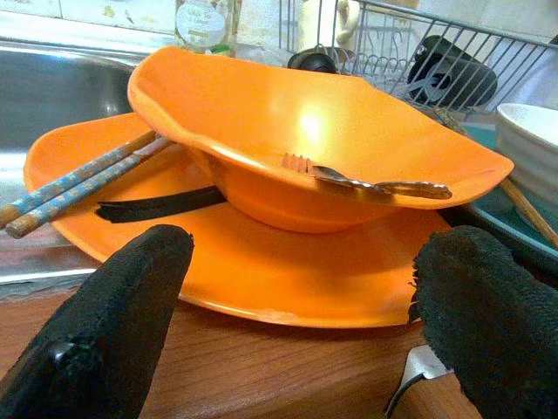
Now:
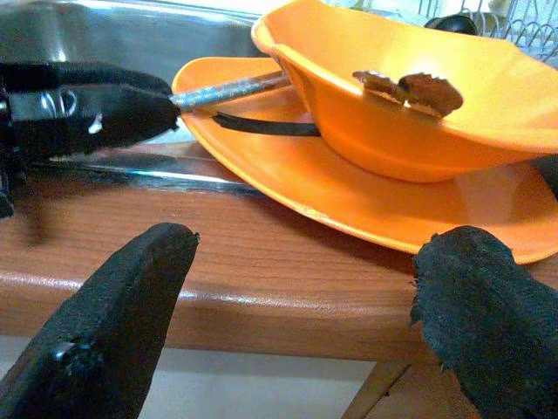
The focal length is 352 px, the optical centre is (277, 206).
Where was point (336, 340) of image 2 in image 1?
out of view
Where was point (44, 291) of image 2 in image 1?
out of view
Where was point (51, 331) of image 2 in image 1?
on the gripper
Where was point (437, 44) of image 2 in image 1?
[313, 87]
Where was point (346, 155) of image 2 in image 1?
[260, 216]
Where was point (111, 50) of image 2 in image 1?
out of view
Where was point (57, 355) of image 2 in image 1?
on the gripper
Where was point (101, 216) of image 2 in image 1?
out of view
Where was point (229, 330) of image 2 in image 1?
out of view
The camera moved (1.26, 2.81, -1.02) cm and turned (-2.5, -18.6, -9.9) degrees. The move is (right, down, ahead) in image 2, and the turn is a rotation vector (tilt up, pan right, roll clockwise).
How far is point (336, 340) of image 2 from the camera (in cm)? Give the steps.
Match in image 1: out of view, so can't triangulate
Depth ≈ 13.4 cm
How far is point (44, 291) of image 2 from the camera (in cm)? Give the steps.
Match in image 1: out of view, so can't triangulate
Depth ≈ 12.0 cm
